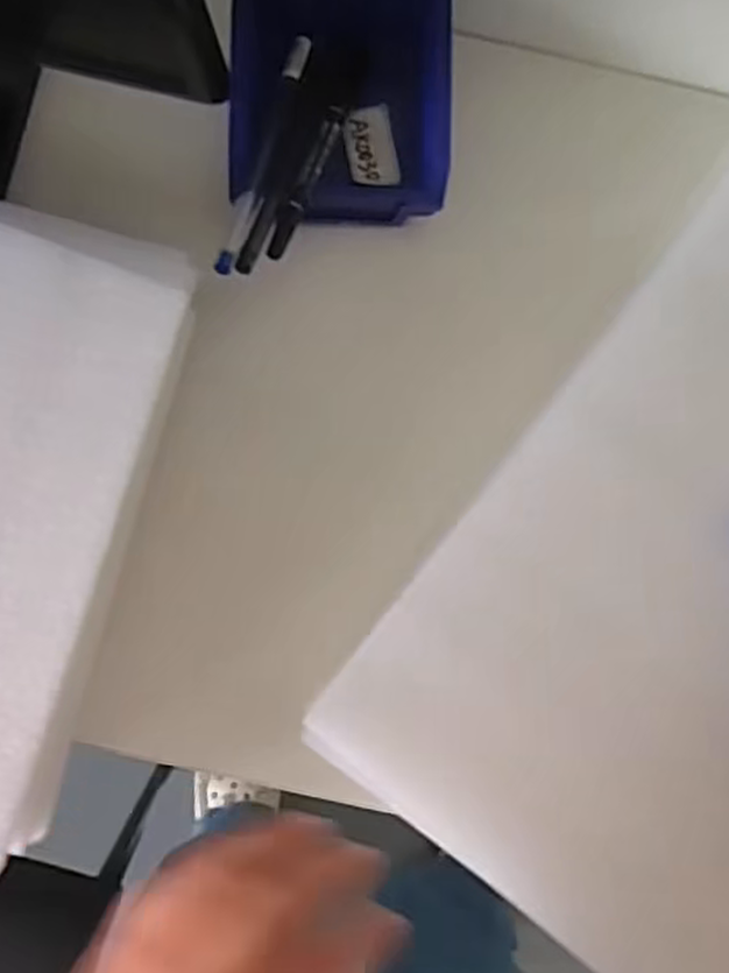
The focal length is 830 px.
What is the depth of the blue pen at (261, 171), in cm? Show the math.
Edges: (308, 38), (225, 276)
Real size across the line of sight ≈ 12.1 cm
Size in the image = √((308 - 225)² + (276 - 38)²) = 252 px
Distance = focal length × real size / size in the image = 830 × 12.1 / 252 = 39.9 cm
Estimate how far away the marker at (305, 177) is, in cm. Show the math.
Edges: (342, 109), (267, 257)
Real size across the line of sight ≈ 7.8 cm
Size in the image = √((342 - 267)² + (257 - 109)²) = 166 px
Distance = focal length × real size / size in the image = 830 × 7.8 / 166 = 39.0 cm
